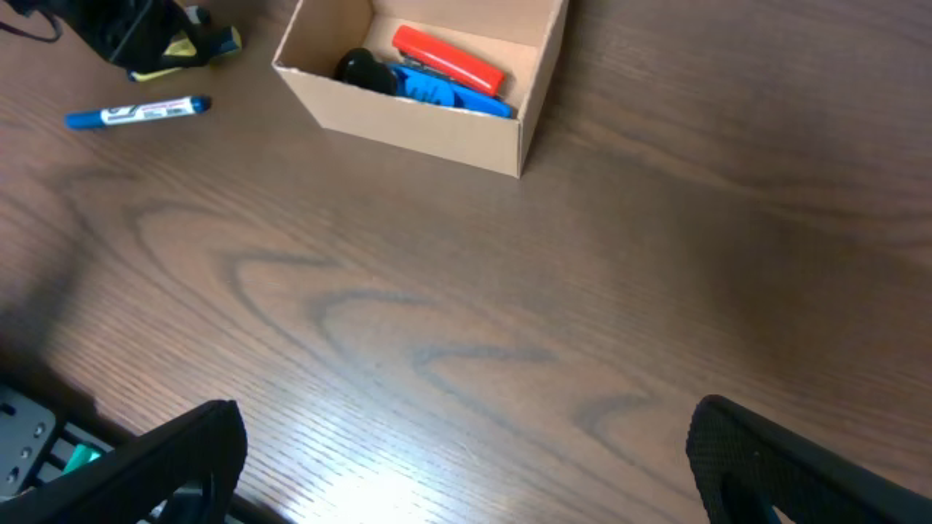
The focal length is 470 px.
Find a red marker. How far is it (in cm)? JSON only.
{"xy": [428, 50], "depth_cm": 40.0}
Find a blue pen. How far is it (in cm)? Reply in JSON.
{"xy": [185, 106], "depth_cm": 44.4}
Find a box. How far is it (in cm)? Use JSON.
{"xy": [506, 29], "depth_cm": 42.7}
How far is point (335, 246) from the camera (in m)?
0.413
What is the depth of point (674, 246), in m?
0.385
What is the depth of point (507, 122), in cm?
31.9
